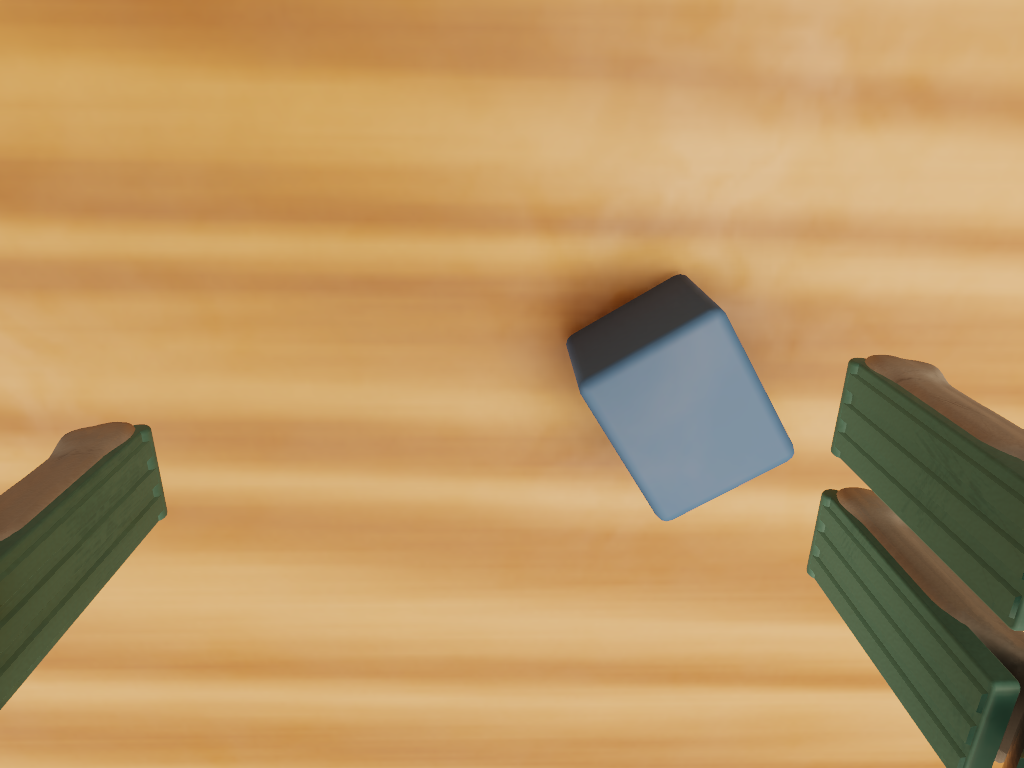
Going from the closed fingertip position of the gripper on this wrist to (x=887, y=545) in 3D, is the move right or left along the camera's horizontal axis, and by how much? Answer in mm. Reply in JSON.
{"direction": "right", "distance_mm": 63}

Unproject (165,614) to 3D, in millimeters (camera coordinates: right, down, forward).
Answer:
(-149, 99, 306)

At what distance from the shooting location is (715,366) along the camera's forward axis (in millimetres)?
215

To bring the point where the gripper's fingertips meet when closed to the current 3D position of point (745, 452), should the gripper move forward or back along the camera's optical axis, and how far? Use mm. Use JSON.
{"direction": "forward", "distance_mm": 97}

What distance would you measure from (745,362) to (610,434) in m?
0.046

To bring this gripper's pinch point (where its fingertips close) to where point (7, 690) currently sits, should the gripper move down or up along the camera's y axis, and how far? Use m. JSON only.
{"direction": "down", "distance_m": 0.023}

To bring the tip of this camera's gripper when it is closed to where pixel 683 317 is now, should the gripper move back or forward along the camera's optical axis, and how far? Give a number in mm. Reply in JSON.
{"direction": "forward", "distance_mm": 87}

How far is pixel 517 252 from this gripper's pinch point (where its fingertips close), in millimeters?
137

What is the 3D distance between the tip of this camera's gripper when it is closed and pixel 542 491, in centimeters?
16.2

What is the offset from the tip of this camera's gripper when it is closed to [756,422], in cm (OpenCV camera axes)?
(7.9, -0.3, 9.3)

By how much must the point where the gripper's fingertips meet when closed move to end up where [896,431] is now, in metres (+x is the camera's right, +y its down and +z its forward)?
(0.062, -0.008, -0.021)

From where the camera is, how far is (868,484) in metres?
0.116

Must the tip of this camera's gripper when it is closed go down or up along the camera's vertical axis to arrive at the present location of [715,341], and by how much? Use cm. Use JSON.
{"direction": "up", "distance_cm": 2.8}

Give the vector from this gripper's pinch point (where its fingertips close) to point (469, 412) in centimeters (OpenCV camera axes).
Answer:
(-1.4, -0.4, 14.4)

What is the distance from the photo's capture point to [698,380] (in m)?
0.217

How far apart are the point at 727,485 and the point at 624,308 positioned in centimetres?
7.0

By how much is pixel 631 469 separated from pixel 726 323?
0.055 metres

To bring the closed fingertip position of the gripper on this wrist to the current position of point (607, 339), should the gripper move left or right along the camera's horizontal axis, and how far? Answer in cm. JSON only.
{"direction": "right", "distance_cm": 3.5}

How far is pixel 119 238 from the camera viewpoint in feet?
0.808

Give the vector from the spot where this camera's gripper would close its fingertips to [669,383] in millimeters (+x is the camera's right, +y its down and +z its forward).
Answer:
(51, -16, 88)
